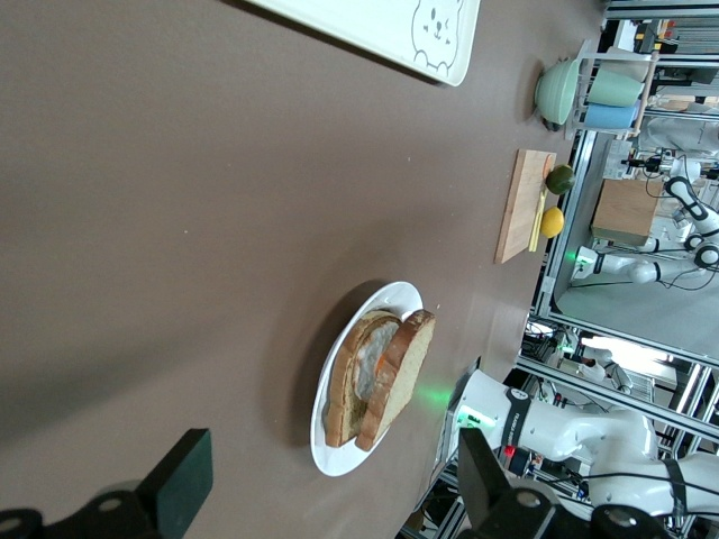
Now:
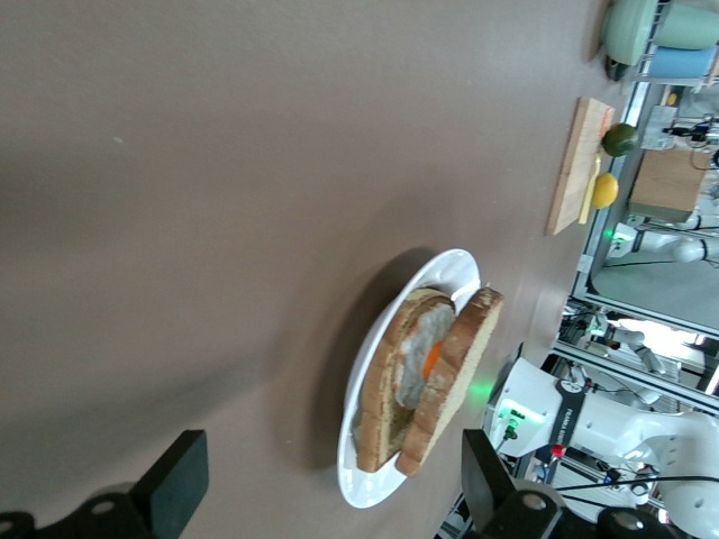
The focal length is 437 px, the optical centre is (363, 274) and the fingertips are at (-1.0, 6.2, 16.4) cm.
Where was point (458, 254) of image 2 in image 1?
[402, 285]
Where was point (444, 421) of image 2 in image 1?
[392, 410]
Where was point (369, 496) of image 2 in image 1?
[336, 467]
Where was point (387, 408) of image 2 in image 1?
[348, 399]
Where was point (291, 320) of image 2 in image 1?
[277, 334]
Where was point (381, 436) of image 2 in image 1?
[343, 420]
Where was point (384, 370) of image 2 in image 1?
[346, 370]
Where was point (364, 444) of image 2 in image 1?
[331, 426]
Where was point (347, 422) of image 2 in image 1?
[317, 410]
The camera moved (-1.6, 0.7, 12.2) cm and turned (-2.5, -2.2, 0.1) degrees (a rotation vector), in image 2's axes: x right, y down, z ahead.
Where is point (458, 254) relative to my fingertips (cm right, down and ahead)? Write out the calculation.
In image 1: (402, 285)
Lens distortion: small
Corrected for the turn = (402, 285) rotated by (2.5, 2.2, -0.1) degrees = (419, 266)
Parallax in x = 419 - 458 = -39 px
Pixels from centre = 419 - 363 = 56 px
Depth = (focal length * move right - pixels from centre * move ahead) / parallax = (437 * (-1.6) - 56 * 12.2) / (-39) = (-699.2 - 683.2) / (-39) = -1382.4 / (-39) = 35.4 cm
Right of the camera = (x - centre x) * depth / focal length = (458 - 363) * 35.4 / 437 = 7.7 cm
Down from the camera = (y - centre y) * depth / focal length = (254 - 274) * 35.4 / 437 = -1.6 cm
Offset = (right, down, depth) - fingertips = (7.7, -1.6, 35.4) - (-1.0, 6.2, 16.4) = (8.7, -7.8, 19.0) cm
Between the fingers? no
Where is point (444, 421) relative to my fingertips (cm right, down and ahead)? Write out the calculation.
In image 1: (392, 410)
Lens distortion: small
Corrected for the turn = (392, 410) rotated by (2.5, 2.2, -0.1) degrees = (409, 390)
Parallax in x = 409 - 444 = -35 px
Pixels from centre = 409 - 363 = 46 px
Depth = (focal length * move right - pixels from centre * move ahead) / parallax = (437 * (-1.6) - 46 * 12.2) / (-35) = (-699.2 - 561.2) / (-35) = -1260.4 / (-35) = 36.0 cm
Right of the camera = (x - centre x) * depth / focal length = (444 - 363) * 36.0 / 437 = 6.7 cm
Down from the camera = (y - centre y) * depth / focal length = (421 - 274) * 36.0 / 437 = 12.1 cm
Offset = (right, down, depth) - fingertips = (6.7, 12.1, 36.0) - (-1.0, 6.2, 16.4) = (7.7, 5.9, 19.6) cm
Between the fingers? no
